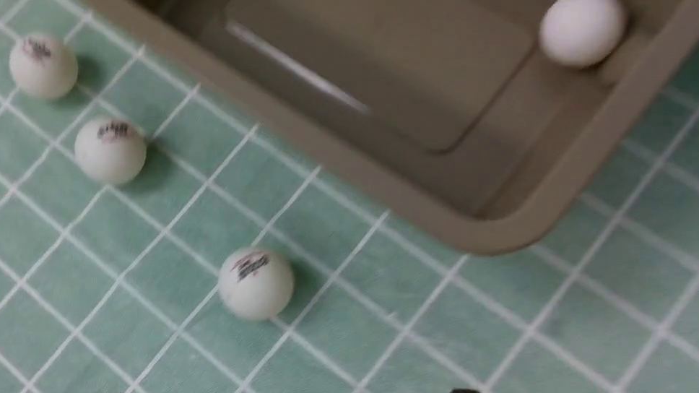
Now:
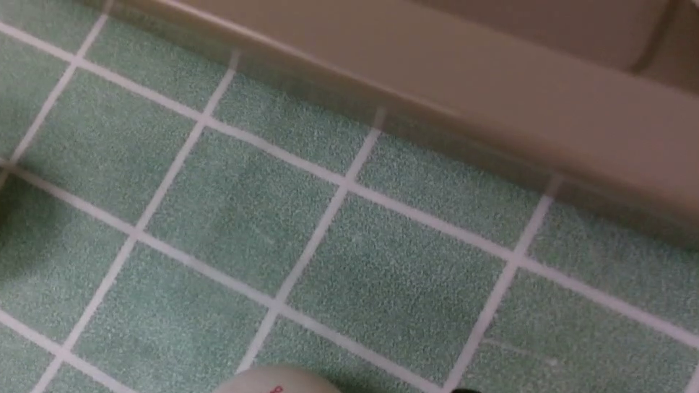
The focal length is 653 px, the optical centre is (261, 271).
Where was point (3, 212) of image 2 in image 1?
[144, 160]
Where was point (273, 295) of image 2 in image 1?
[267, 222]
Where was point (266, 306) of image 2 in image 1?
[262, 226]
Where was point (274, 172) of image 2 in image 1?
[278, 165]
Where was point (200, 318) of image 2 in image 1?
[231, 227]
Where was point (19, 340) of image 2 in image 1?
[144, 222]
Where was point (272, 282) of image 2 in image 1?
[268, 216]
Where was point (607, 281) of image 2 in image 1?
[412, 240]
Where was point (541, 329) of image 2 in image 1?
[380, 255]
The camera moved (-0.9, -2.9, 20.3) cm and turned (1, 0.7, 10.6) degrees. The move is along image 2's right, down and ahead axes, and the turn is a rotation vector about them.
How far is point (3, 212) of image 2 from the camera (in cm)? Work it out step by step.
In image 1: (144, 160)
Lens distortion: small
With the camera's turn undone = (144, 160) rotated by (-1, -0.7, -10.6) degrees = (119, 195)
Shift in x = 119 - 3 = 116 px
Pixels from centre = 119 - 261 = -142 px
Depth = (focal length * move right - pixels from centre * move ahead) / shift = (653 * (-0.9) - (-142) * 20.3) / 116 = (-587.7 - (-2882.6)) / 116 = 2294.9 / 116 = 19.8 cm
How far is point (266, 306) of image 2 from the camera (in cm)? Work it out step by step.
In image 1: (262, 226)
Lens distortion: small
With the camera's turn undone = (262, 226) rotated by (-1, -0.7, -10.6) degrees = (247, 239)
Shift in y = 239 - 306 = -67 px
Pixels from centre = 239 - 271 = -32 px
Depth = (focal length * move down - pixels from centre * move ahead) / shift = (653 * (-2.9) - (-32) * 20.3) / (-67) = (-1893.7 - (-649.6)) / (-67) = -1244.1 / (-67) = 18.6 cm
